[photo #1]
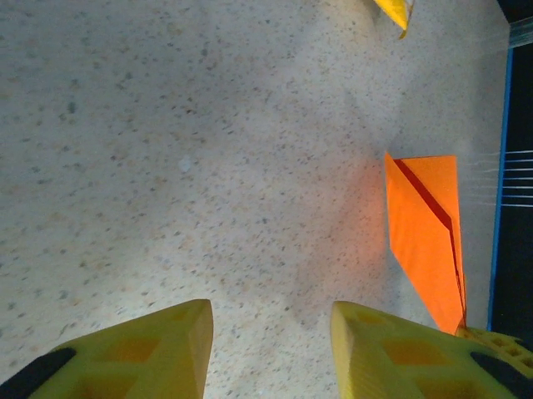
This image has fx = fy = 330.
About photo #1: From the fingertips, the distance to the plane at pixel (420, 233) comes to 0.244 meters.
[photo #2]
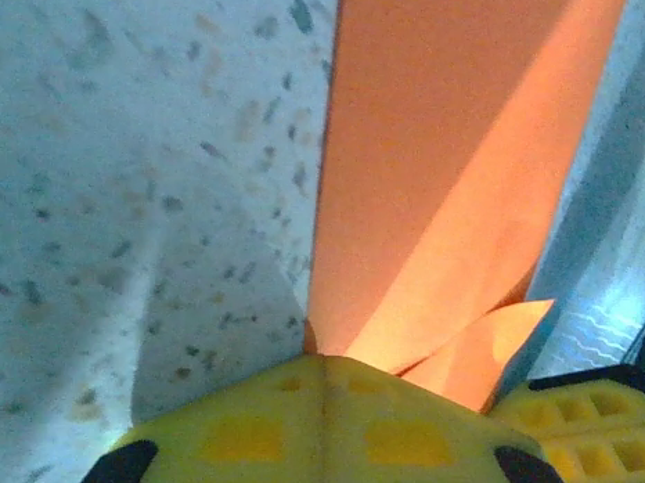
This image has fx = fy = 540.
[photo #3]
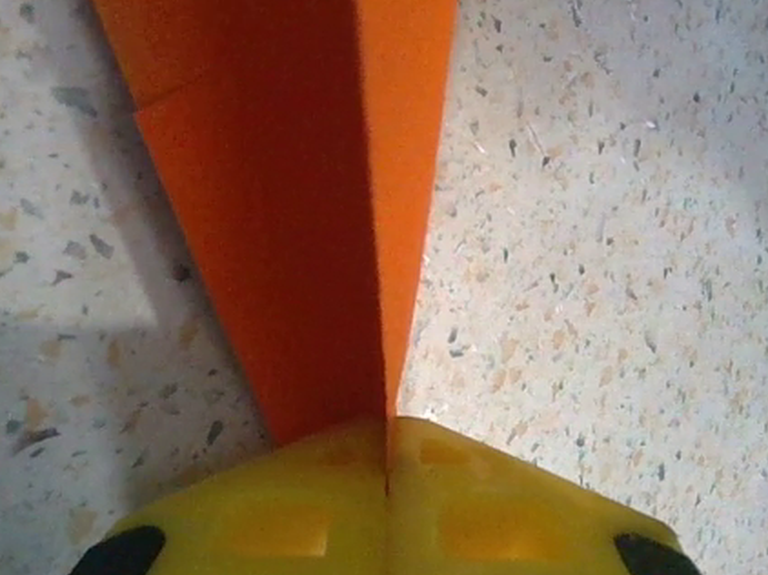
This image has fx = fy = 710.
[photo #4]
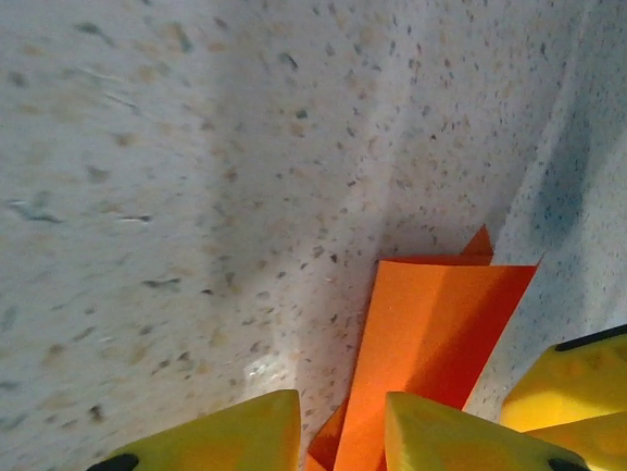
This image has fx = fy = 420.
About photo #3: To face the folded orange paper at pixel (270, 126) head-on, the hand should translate 0.013 meters to the left and 0.045 meters up.
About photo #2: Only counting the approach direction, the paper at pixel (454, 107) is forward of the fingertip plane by 0.031 meters.
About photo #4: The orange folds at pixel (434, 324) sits 0.055 meters from the gripper's fingertips.
